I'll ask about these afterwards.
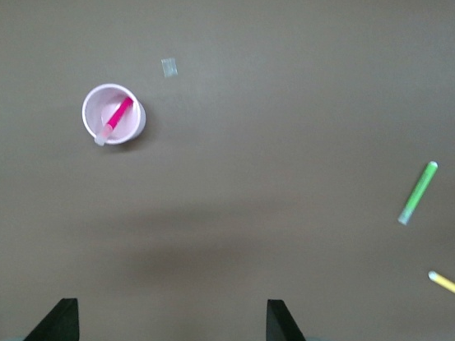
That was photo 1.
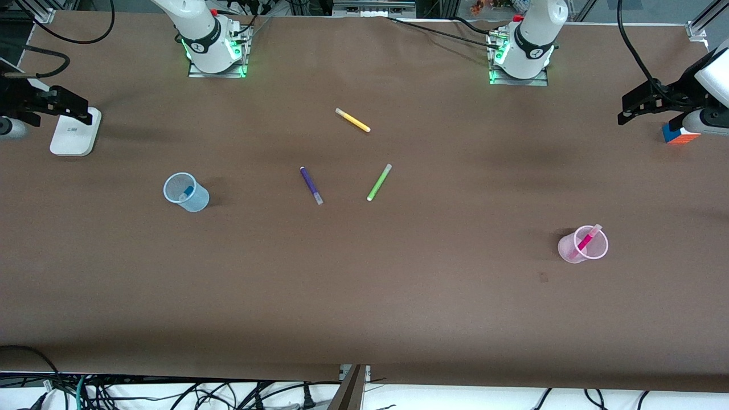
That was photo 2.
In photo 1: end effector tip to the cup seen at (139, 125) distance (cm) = 40.9
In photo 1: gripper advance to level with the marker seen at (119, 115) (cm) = 39.0
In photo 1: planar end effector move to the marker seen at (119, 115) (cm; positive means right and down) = (-11.7, -14.8)
